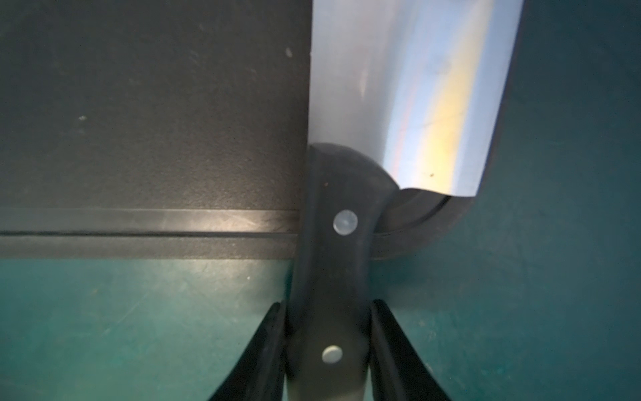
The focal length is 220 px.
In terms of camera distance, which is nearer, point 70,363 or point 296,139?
point 296,139

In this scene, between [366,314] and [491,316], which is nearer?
[366,314]

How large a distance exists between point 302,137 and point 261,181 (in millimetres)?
22

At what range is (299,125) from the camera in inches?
3.23

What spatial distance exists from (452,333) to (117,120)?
16.5 centimetres

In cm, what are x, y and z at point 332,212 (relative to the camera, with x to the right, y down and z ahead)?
(0.4, 0.5, 6.9)

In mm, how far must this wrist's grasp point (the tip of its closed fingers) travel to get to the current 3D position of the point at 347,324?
23

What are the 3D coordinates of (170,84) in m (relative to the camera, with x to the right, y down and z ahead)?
(-0.051, -0.036, 0.077)

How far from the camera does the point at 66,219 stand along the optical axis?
87 millimetres

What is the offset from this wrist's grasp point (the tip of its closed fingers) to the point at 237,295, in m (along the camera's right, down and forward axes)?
(-0.041, -0.010, 0.006)

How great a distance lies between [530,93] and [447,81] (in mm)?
39

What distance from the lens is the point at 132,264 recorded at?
9.4cm

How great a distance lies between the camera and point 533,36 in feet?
0.256

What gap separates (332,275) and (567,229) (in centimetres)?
10.7

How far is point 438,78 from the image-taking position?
0.071 m

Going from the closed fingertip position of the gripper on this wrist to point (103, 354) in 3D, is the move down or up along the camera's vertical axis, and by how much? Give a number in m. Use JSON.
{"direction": "down", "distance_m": 0.018}

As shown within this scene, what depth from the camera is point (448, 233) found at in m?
0.095

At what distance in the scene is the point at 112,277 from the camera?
0.095 m

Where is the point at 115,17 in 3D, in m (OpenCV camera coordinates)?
(-0.065, -0.053, 0.071)

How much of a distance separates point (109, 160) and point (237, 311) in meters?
0.076

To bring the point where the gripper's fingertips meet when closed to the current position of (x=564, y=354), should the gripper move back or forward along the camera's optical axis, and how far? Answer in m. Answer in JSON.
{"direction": "forward", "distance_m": 0.021}

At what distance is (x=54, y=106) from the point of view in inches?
3.03

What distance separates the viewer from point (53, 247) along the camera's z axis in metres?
0.090

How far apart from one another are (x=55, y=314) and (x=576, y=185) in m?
0.229

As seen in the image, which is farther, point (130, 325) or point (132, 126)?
point (130, 325)
